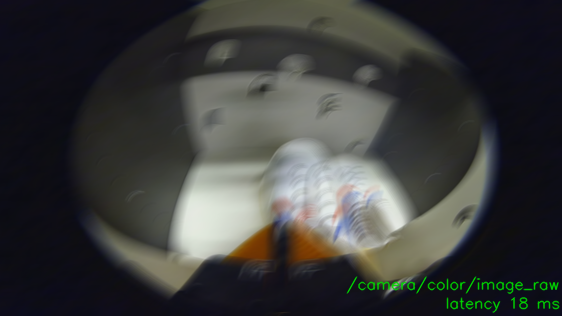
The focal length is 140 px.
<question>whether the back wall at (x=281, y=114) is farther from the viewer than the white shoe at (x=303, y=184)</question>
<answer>yes</answer>
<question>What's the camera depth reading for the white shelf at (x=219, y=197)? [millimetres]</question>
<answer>228</answer>
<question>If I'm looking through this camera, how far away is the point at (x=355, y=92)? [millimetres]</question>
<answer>249</answer>
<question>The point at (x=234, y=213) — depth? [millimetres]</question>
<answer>207</answer>
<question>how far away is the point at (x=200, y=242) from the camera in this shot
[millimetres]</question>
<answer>153</answer>
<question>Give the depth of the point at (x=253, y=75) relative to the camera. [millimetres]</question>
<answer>212</answer>
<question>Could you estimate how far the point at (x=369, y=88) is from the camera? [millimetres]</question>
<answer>240</answer>
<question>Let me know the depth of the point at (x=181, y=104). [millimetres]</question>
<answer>197</answer>
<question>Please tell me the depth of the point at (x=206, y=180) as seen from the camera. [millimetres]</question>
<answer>255</answer>
